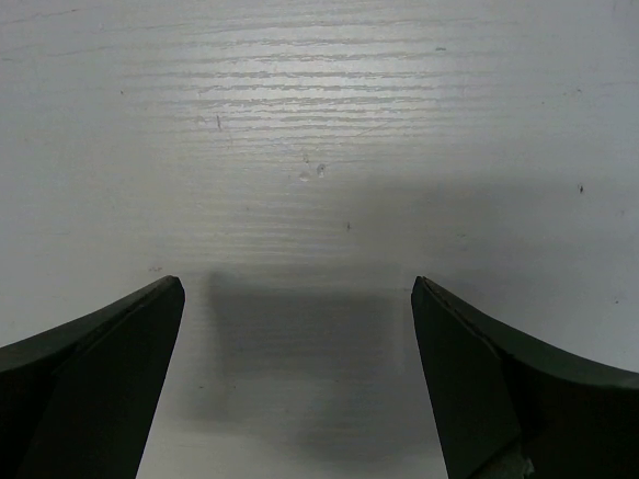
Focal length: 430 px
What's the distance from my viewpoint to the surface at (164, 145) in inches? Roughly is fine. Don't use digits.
six inches

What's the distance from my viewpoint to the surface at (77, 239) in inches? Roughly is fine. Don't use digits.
seven inches

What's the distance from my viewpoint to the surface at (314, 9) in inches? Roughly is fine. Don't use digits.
six inches

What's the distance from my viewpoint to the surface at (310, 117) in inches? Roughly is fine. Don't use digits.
six inches

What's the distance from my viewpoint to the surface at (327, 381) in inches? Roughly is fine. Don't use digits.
seven inches

